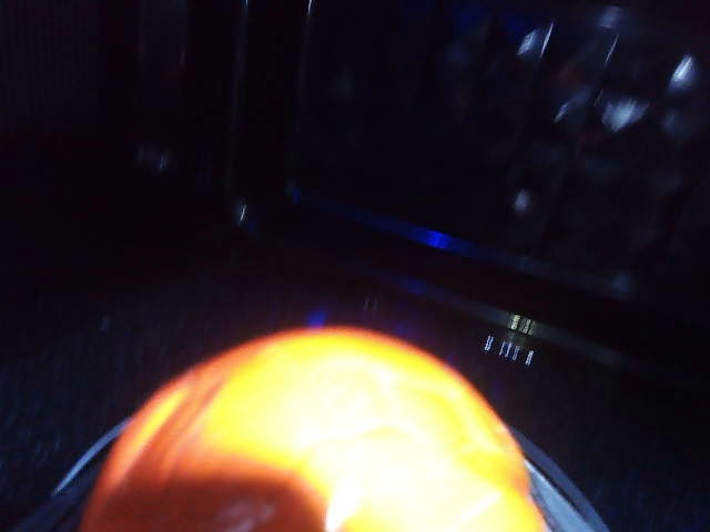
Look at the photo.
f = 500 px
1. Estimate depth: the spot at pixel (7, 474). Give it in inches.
5.0
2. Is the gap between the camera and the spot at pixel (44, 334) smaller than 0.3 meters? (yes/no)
yes
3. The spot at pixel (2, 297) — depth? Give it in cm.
18.7
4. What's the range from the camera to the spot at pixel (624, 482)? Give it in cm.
17.0
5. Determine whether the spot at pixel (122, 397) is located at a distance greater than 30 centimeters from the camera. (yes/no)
no
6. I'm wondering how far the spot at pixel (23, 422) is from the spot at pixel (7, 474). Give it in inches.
0.7
